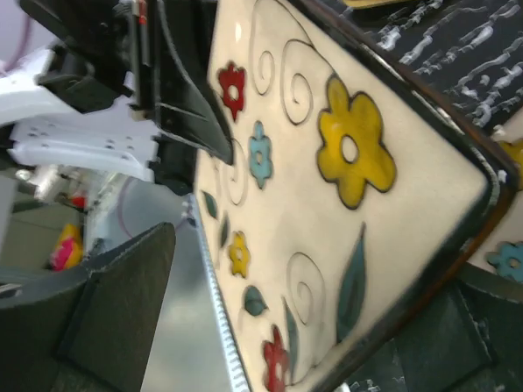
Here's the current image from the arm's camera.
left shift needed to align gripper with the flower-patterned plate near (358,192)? No.
